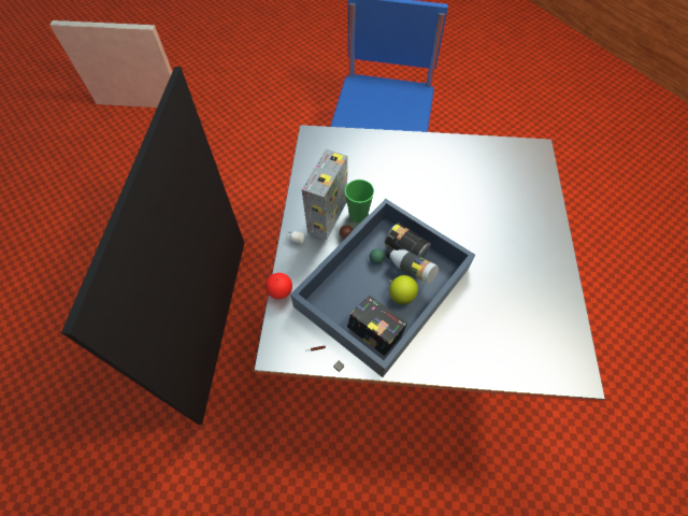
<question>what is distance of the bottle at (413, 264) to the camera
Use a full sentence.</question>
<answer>The distance between the lens and the bottle at (413, 264) is 3.8ft.</answer>
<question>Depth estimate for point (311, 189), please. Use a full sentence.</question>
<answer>As far as I can tell, point (311, 189) is 3.8ft from the camera.</answer>
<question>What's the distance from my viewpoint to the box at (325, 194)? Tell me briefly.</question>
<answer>The box at (325, 194) sits 3.7ft from the camera.</answer>
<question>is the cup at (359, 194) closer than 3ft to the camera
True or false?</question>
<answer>false</answer>
